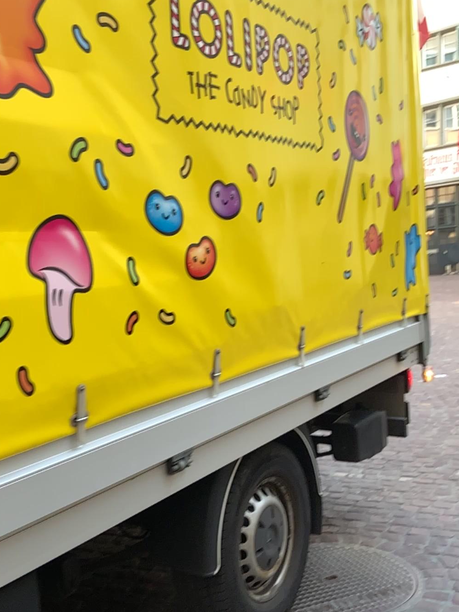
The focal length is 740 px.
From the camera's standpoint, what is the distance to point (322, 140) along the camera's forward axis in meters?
2.84

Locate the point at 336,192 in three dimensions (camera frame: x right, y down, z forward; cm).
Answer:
(42, -45, 295)

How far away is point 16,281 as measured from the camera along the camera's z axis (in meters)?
1.51

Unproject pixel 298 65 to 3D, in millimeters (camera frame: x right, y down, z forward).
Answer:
(247, -861, 2663)

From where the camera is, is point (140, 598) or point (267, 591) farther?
point (140, 598)

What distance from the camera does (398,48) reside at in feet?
11.9

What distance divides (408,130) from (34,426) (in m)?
2.84

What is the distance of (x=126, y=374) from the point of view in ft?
5.96

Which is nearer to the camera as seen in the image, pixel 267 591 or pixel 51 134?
pixel 51 134

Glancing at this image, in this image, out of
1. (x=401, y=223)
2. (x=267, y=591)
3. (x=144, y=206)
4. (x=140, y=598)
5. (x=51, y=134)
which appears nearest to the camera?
(x=51, y=134)

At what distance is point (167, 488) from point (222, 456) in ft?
1.00

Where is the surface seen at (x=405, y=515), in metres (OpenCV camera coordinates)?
(0.87, 1.04, 3.68)

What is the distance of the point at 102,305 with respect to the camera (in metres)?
1.74

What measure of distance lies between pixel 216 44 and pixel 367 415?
202cm

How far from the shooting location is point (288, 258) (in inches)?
102

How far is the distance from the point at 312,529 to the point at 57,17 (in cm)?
223

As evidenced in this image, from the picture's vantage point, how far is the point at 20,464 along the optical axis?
1.52 meters

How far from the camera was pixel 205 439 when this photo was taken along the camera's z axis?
2.15m

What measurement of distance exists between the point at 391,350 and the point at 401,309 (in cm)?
27

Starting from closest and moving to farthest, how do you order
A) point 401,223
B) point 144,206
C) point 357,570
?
point 144,206 → point 357,570 → point 401,223

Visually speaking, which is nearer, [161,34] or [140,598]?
[161,34]

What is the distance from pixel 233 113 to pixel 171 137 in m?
0.34

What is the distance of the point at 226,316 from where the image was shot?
2230mm
